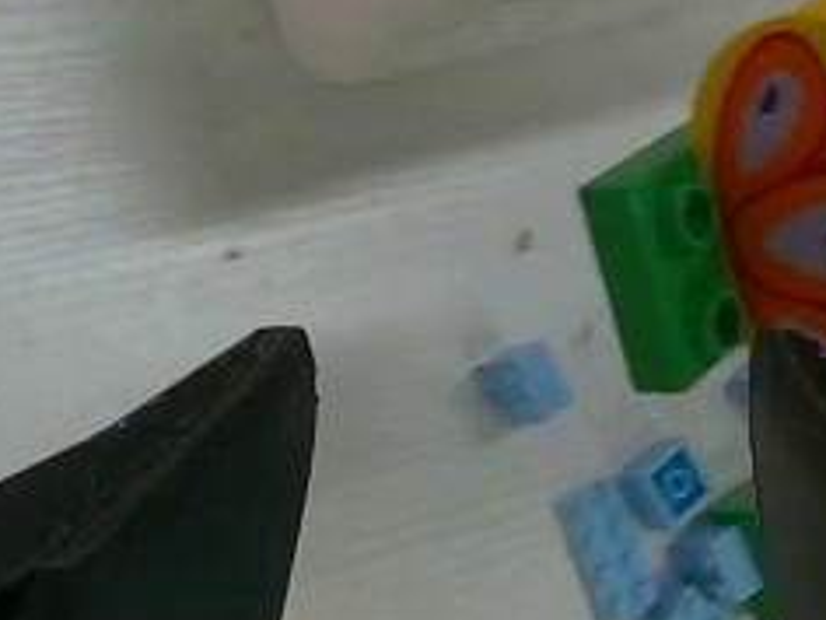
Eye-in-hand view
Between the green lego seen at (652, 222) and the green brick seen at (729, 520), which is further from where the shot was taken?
green brick

